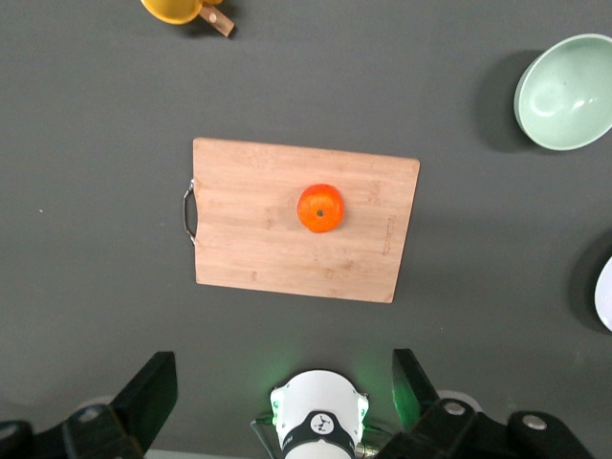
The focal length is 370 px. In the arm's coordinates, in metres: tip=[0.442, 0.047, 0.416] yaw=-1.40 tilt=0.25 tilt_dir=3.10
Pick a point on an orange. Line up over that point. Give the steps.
Orange: pixel (319, 205)
Where the gripper would land: (315, 190)
Offset right in the image ≈ 0.007 m
Offset up in the image ≈ -0.017 m
Image right, in the arm's axes = (cos(yaw), sin(yaw)) = (cos(-1.40), sin(-1.40)) = (0.170, -0.985)
Image up, in the arm's axes = (-sin(yaw), cos(yaw)) = (0.985, 0.170)
Move = offset right * image right + offset up * image up = 0.007 * (0.170, -0.985) + (-0.017) * (0.985, 0.170) = (-0.016, -0.010) m
New position = tip + move = (0.442, 0.047) + (-0.016, -0.010) = (0.426, 0.037) m
Length of the move = sqrt((-0.016)^2 + (-0.010)^2) = 0.019 m
Lined up before moving (within 0.02 m)? 0.019 < 0.02, so yes
